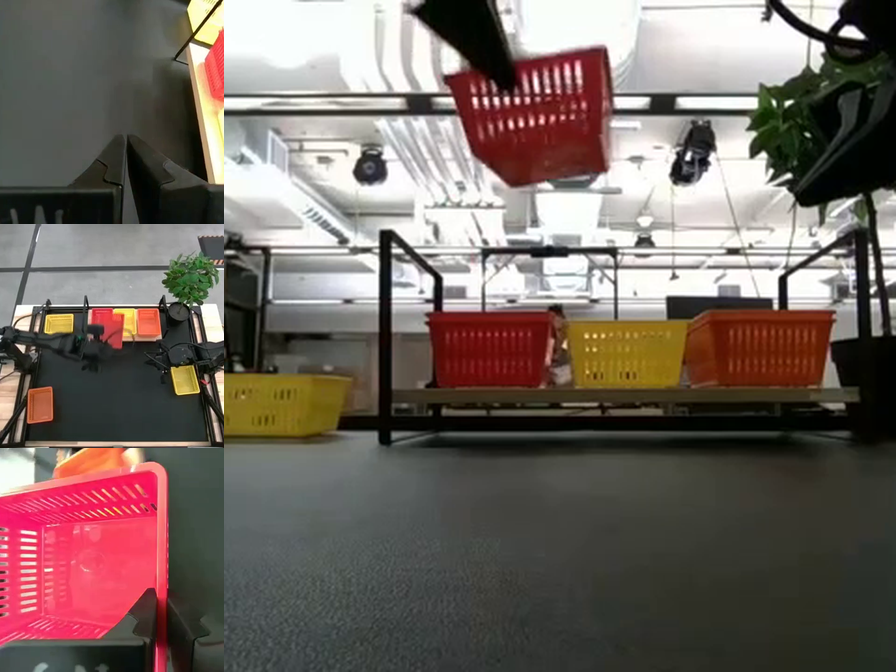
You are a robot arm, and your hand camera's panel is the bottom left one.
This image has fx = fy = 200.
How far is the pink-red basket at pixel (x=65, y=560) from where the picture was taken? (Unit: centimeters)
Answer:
~20.7 centimeters.
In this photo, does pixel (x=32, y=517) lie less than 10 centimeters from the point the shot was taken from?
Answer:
No.
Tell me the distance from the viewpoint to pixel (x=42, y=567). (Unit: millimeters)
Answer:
~220 millimeters.
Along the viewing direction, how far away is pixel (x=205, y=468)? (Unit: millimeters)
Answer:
~335 millimeters.
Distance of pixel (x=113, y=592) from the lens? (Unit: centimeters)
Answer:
~17.6 centimeters.
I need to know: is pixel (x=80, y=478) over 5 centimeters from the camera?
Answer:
Yes.
